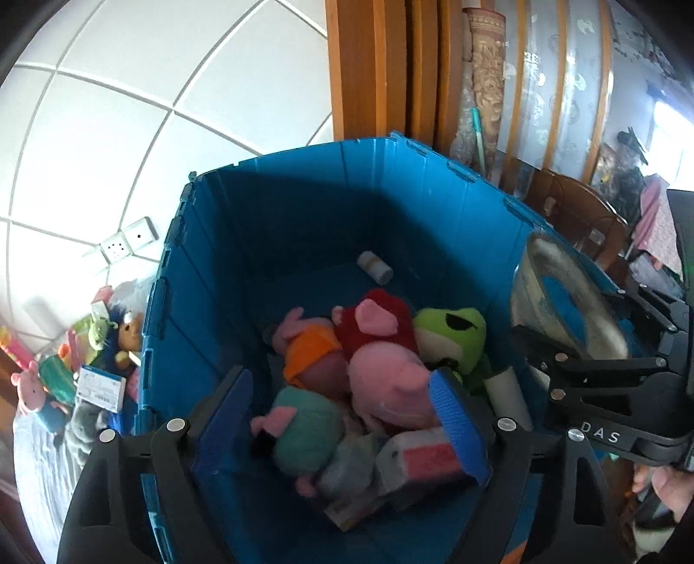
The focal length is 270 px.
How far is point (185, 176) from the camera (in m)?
0.587
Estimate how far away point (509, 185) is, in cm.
115.5
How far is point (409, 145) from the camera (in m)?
0.418
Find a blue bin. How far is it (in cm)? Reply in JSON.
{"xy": [347, 145], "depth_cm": 45.9}
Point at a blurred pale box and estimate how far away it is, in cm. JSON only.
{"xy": [417, 460], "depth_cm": 19.3}
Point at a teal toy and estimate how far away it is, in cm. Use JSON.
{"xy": [304, 425], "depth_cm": 24.5}
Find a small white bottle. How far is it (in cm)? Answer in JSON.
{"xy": [375, 265], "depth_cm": 58.3}
